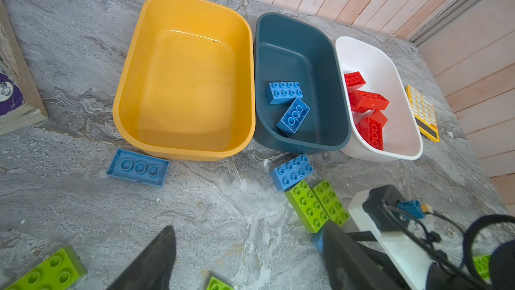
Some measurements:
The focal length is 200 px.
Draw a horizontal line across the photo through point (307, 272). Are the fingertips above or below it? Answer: above
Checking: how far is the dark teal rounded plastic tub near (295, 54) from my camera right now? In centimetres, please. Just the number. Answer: 43.8
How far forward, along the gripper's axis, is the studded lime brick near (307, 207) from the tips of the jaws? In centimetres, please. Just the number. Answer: 14.5
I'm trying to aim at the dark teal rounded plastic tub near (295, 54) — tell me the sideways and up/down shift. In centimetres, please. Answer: right: 10.7, up: 1.3
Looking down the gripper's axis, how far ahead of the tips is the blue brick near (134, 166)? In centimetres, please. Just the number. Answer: 13.6
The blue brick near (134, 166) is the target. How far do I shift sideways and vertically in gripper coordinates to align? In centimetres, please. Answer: left: 14.0, down: 6.9
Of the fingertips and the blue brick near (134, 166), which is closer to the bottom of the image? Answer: the fingertips
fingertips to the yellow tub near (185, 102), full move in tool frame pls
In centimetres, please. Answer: left: 9.7, down: 2.8, forward: 23.0
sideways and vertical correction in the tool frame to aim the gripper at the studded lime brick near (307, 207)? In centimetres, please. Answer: right: 8.7, down: 14.9
